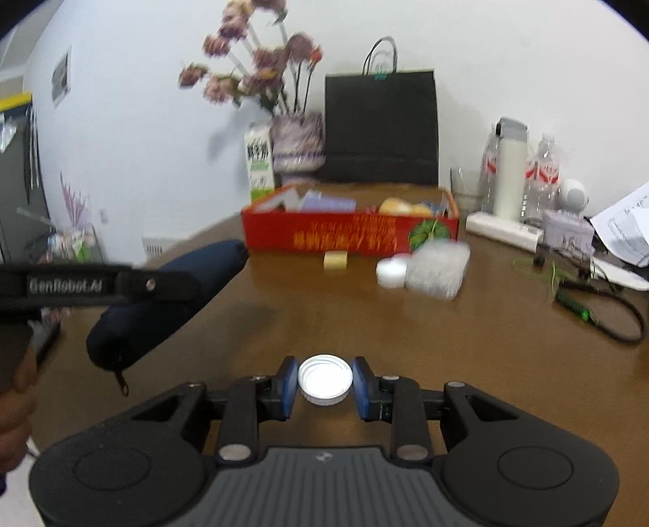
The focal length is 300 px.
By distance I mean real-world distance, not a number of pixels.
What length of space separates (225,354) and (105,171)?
1529 millimetres

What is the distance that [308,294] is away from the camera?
359mm

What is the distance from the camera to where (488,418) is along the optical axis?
0.246 feet

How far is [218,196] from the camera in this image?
37.99 inches

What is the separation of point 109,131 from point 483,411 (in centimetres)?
166.2

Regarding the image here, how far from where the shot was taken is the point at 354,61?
1.962ft

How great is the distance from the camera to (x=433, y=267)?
1.083 ft

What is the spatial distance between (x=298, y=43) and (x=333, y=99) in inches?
6.24

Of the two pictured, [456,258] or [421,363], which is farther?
[456,258]

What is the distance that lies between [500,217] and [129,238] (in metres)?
1.58

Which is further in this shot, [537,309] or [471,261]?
[471,261]

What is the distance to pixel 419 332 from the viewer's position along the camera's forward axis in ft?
0.93

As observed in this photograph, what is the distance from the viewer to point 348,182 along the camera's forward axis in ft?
2.17

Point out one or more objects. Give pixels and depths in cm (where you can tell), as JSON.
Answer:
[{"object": "black cable", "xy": [600, 308]}, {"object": "white lid", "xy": [392, 273], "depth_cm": 36.2}, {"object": "white bottle cap", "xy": [325, 379], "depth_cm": 12.0}, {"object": "white wrapped packet", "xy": [438, 272], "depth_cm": 32.8}, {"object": "yellow tape roll", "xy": [336, 260], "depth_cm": 41.6}]

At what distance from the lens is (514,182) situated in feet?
1.59

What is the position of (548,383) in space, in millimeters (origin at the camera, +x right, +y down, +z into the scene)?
(194, 80, 202)

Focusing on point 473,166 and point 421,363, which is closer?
point 421,363

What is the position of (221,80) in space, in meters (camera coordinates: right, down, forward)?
(-0.242, -0.490, 0.541)
